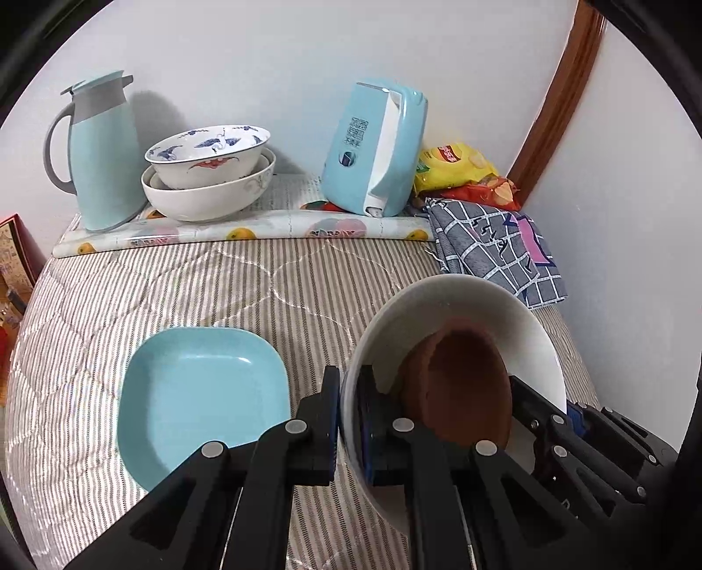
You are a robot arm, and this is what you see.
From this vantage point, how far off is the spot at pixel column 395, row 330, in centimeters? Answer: 11.3 centimeters
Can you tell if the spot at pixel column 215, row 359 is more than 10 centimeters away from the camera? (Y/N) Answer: Y
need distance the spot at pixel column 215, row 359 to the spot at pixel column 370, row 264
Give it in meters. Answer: 0.219 meters
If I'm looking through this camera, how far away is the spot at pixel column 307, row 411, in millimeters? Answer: 88 millimeters
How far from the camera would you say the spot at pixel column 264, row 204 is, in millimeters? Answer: 373 millimeters
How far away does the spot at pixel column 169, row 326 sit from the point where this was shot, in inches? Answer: 9.2 inches
